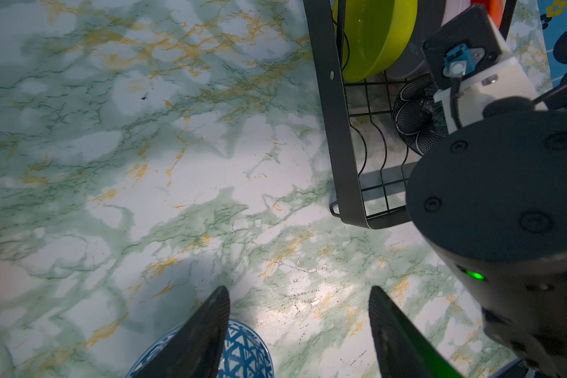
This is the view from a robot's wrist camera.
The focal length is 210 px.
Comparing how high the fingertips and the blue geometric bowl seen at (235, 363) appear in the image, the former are higher.
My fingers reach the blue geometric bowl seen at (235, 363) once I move 53 millimeters left, 136 millimeters down and 37 millimeters forward.
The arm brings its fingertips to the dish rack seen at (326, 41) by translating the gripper 33 millimeters right, 108 millimeters up and 202 millimeters forward.
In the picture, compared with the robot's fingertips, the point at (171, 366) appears lower.
